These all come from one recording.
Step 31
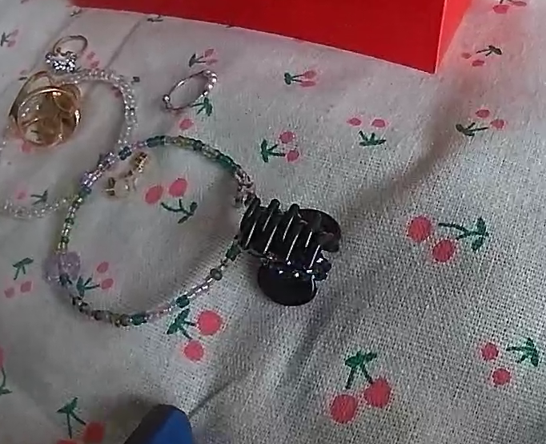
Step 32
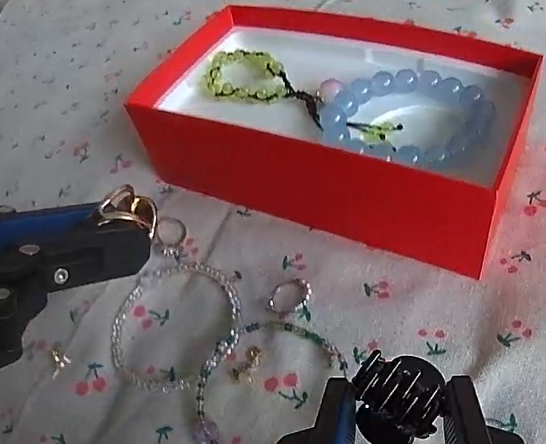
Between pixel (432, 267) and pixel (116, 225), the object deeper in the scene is pixel (432, 267).
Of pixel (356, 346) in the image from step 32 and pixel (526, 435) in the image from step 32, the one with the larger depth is pixel (356, 346) in the image from step 32.
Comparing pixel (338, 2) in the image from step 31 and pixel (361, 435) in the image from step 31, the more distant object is pixel (338, 2) in the image from step 31.
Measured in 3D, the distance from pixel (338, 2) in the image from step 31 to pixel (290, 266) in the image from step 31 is 86 millimetres.
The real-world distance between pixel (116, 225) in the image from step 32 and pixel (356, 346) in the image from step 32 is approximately 101 millimetres.
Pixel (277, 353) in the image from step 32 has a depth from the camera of 193 millimetres.
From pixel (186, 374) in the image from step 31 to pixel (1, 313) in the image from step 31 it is 67 millimetres.
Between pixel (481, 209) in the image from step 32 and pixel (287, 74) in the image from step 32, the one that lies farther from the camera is pixel (287, 74) in the image from step 32.
